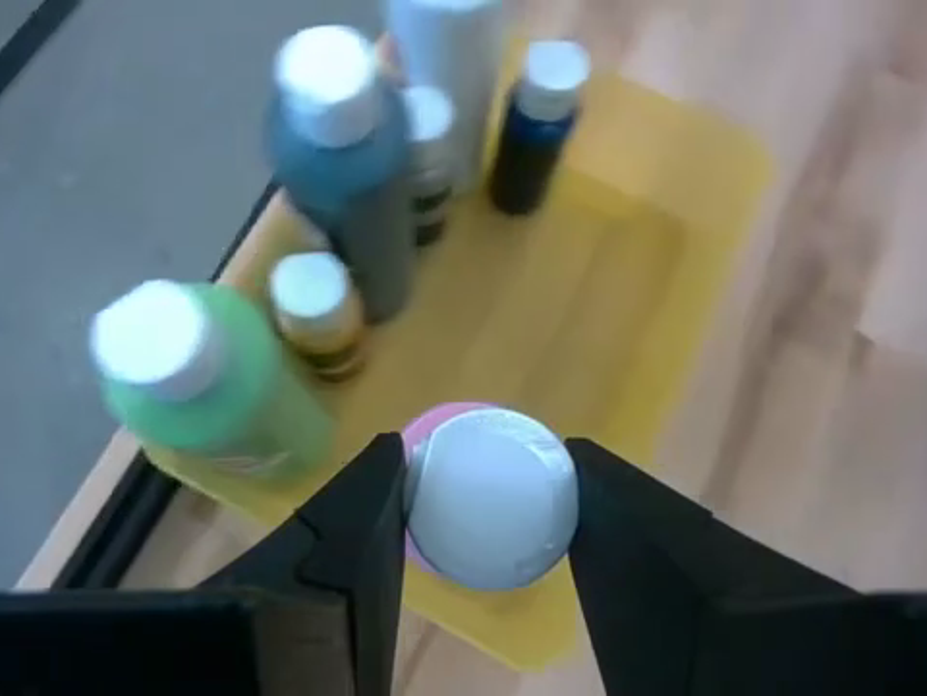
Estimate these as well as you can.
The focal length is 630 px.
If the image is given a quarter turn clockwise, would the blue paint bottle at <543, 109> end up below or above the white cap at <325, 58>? below
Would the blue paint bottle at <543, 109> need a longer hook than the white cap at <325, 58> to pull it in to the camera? yes
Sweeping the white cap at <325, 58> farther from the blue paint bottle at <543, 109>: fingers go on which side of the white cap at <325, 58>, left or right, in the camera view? right
